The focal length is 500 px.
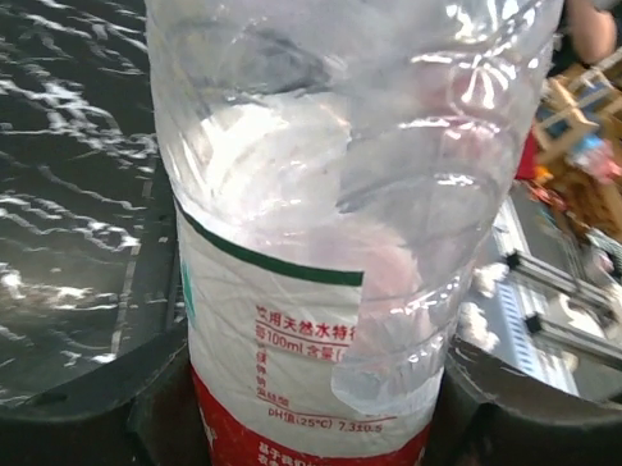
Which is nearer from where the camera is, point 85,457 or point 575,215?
point 85,457

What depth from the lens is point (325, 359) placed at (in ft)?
0.22

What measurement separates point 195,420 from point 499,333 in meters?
0.64

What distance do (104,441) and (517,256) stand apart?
0.79 metres

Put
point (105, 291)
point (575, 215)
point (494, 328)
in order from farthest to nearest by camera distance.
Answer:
point (575, 215)
point (494, 328)
point (105, 291)

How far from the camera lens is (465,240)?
6.8 centimetres

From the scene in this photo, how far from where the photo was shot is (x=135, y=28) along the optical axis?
0.58 m

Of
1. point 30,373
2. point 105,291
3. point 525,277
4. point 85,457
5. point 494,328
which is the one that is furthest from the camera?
point 525,277

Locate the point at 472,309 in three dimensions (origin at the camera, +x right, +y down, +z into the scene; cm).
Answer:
(20.6, 9.7, 62.6)

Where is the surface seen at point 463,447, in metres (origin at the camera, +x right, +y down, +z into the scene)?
(0.024, 0.034, 0.077)

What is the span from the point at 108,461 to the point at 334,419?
0.03m

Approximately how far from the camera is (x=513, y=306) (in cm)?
72.2

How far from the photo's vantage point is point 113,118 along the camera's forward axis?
48.7 centimetres

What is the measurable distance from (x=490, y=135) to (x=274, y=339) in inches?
1.54

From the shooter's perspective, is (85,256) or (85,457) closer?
(85,457)

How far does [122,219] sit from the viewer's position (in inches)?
17.00

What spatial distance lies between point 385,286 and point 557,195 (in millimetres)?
3983

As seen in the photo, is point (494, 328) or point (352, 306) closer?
point (352, 306)

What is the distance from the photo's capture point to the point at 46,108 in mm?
449

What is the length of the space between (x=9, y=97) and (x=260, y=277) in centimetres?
46.3

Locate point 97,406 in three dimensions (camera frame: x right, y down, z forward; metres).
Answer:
(-0.030, 0.025, 0.071)

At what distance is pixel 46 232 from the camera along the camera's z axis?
387mm

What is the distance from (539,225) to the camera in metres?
3.14
